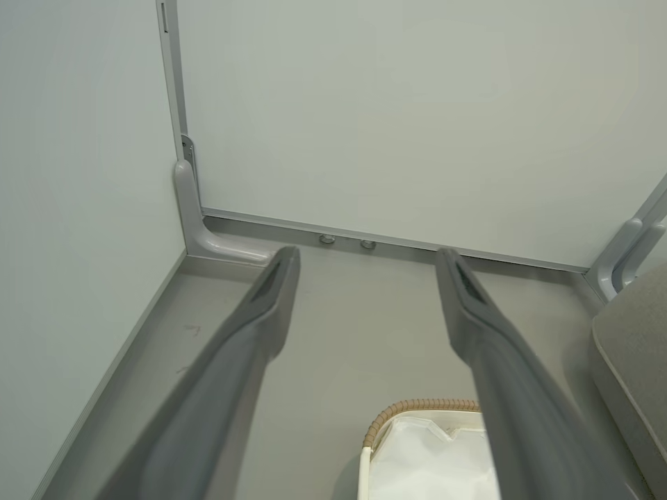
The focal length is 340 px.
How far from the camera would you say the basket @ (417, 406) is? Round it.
40 cm

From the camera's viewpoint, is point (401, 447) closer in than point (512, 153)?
yes

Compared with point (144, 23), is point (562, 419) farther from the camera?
no

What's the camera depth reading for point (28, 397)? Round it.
32 cm

